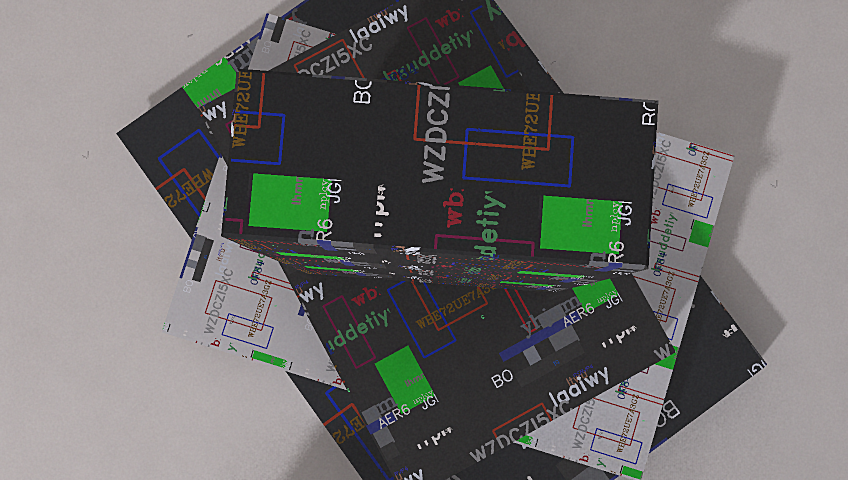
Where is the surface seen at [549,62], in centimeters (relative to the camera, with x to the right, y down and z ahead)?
(5.7, -8.1, 47.0)

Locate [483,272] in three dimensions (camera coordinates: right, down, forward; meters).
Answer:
(0.017, 0.009, 0.293)

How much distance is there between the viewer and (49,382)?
458mm

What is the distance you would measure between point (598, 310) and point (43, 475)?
0.832 ft

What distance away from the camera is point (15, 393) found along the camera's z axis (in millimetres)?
457

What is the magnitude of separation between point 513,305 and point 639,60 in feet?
0.476

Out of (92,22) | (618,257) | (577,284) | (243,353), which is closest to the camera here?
(618,257)

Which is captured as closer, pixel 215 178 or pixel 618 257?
pixel 618 257

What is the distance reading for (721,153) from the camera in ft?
1.403

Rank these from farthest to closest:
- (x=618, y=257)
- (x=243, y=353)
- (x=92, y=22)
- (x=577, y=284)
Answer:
(x=92, y=22) → (x=243, y=353) → (x=577, y=284) → (x=618, y=257)

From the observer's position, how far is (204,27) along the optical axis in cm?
47.1

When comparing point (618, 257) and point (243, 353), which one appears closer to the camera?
point (618, 257)

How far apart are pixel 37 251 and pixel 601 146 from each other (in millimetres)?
316

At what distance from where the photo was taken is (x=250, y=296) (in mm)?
423

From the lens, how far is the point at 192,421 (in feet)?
1.497

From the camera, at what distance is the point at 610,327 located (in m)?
0.395

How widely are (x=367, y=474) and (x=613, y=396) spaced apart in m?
0.109

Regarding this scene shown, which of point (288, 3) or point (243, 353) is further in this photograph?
point (288, 3)

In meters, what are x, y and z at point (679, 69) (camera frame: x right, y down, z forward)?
(0.116, -0.078, 0.470)

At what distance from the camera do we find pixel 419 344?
1.293 feet

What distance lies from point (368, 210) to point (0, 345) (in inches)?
11.61

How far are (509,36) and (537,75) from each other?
21 millimetres

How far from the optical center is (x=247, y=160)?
229 millimetres
